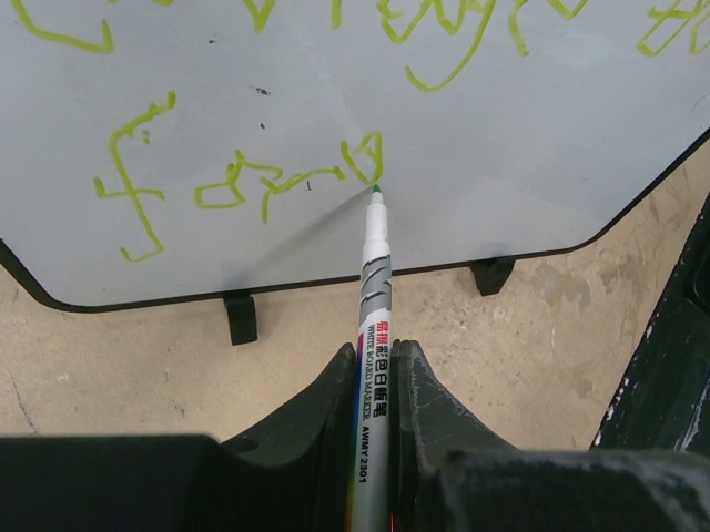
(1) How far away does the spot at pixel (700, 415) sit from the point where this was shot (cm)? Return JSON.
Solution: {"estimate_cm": 31.7}
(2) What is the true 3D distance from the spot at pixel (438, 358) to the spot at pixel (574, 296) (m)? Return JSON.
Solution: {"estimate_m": 0.111}
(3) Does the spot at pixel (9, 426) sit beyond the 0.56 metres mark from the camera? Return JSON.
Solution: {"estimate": false}
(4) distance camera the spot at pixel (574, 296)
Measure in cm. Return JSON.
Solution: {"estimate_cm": 31.6}
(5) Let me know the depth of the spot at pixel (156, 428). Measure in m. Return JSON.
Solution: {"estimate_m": 0.246}
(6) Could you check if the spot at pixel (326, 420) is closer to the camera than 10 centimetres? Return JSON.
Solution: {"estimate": true}
